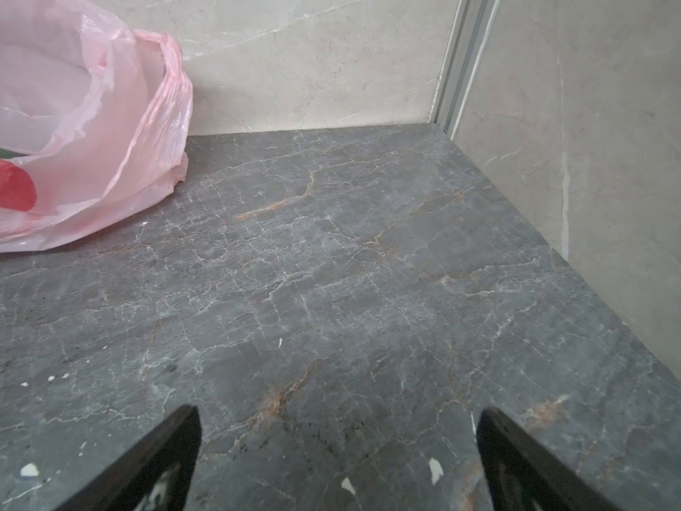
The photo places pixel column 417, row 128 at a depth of forty-two centimetres.
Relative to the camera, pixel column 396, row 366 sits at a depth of nineteen centimetres.
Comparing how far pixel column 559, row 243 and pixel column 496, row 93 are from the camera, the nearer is pixel column 559, row 243.
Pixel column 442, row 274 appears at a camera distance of twenty-four centimetres.
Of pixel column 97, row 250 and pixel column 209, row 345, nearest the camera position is pixel column 209, row 345.
